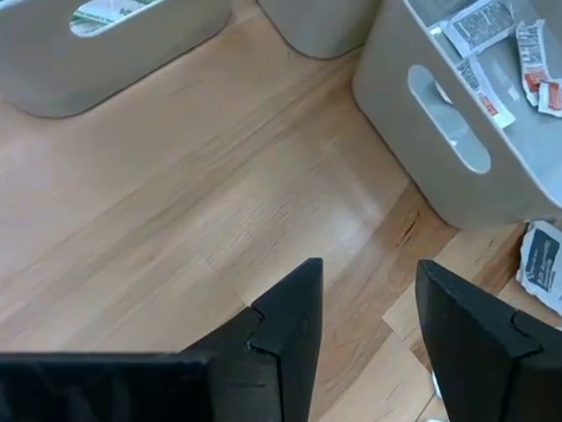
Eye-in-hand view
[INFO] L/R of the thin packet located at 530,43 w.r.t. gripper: right
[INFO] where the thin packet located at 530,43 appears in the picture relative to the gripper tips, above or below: above
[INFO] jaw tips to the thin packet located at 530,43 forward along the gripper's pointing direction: 204mm
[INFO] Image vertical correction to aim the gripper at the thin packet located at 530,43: up
